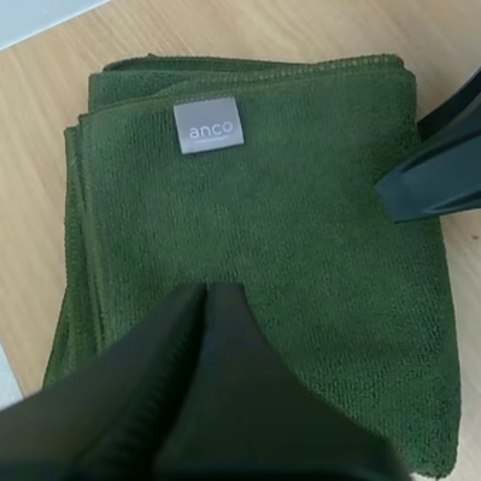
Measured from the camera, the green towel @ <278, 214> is 269 millimeters away.
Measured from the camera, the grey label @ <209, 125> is 278 millimeters away.
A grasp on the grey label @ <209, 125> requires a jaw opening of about 31 millimeters.
